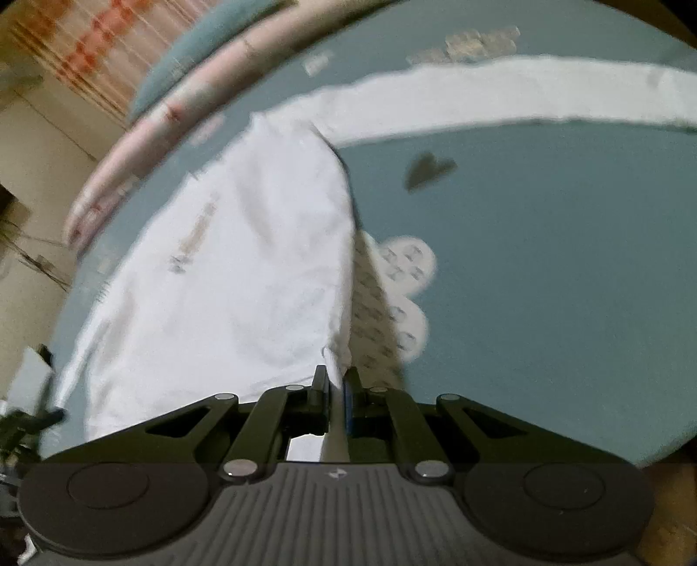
Between the spot at (492, 113) and the spot at (347, 29), the one closer to the camera is the spot at (492, 113).
Relative to the camera, the spot at (459, 221) sits at a depth of 0.188 metres.
The spot at (251, 390) sits 0.195 metres from the camera.
